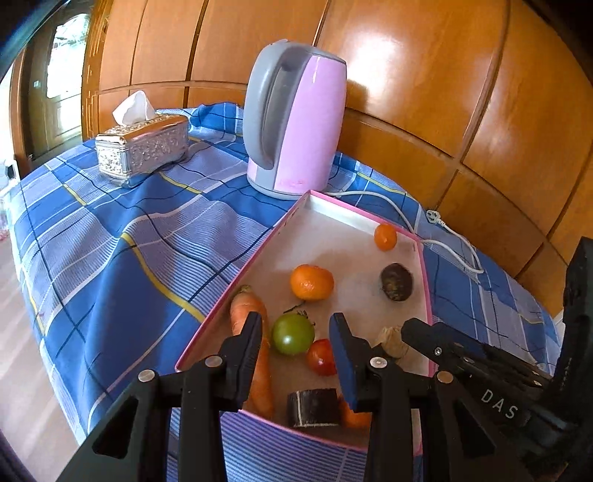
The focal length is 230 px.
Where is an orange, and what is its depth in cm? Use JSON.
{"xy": [311, 283], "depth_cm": 19.9}
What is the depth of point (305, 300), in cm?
20.8
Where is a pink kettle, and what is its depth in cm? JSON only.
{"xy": [295, 99], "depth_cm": 24.7}
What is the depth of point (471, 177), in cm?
38.5
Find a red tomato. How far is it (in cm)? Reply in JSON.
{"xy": [320, 355], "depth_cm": 15.8}
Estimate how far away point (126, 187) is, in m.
0.303
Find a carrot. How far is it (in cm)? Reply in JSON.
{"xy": [245, 301], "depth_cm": 16.9}
